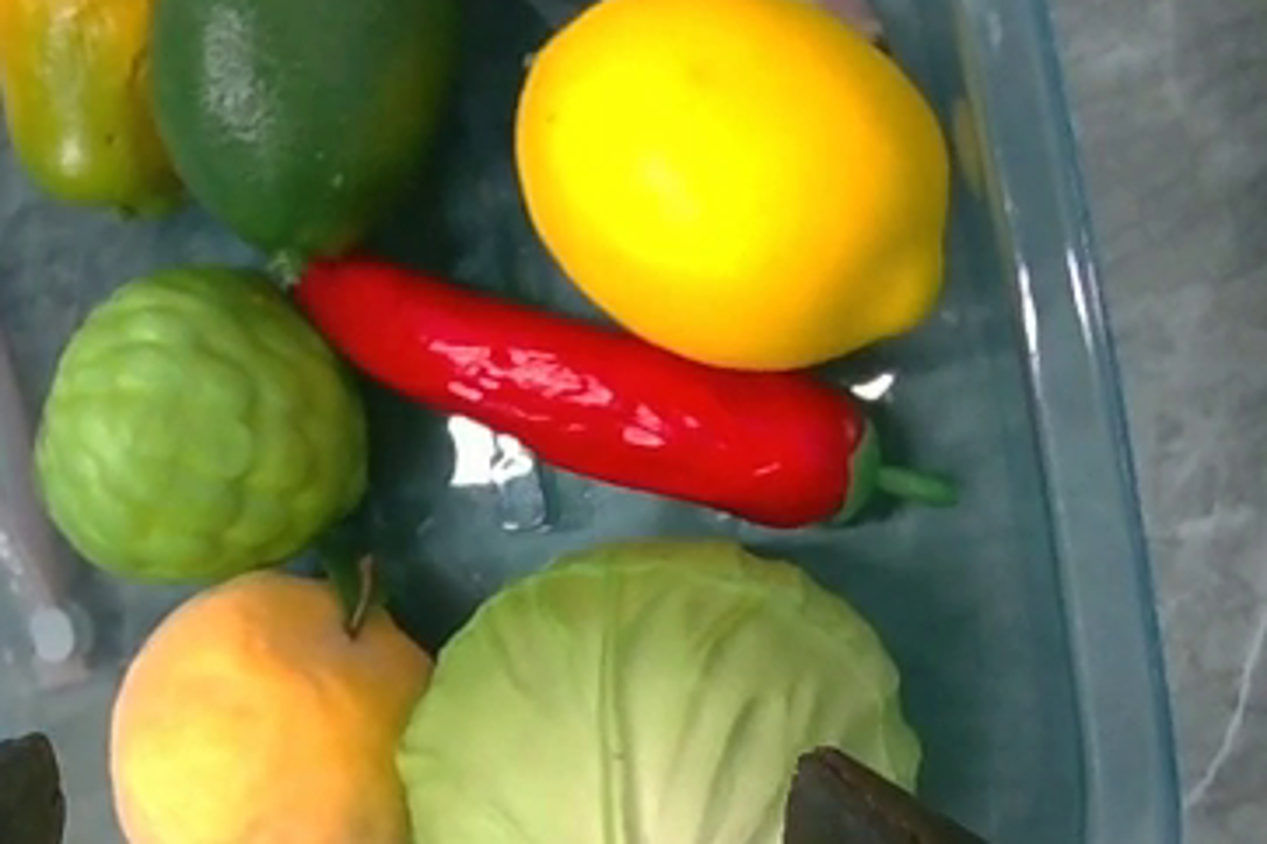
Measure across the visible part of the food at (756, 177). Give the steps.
Actual size ~ 8.0 cm
Edge pixels: (518, 160), (947, 191)
Size in the image = sqrt((947 - 518)**2 + (191 - 160)**2) = 430 px
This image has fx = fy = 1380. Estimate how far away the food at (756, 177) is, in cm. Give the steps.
Depth = focal length * actual size / size in the image = 1380 * 8.0 / 430 = 25.7 cm
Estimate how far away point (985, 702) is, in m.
0.285
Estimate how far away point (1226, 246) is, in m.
0.258
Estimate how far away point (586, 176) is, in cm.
25.4
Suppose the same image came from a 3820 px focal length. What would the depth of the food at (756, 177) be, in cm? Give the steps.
Depth = focal length * actual size / size in the image = 3820 * 8.0 / 430 = 71.1 cm
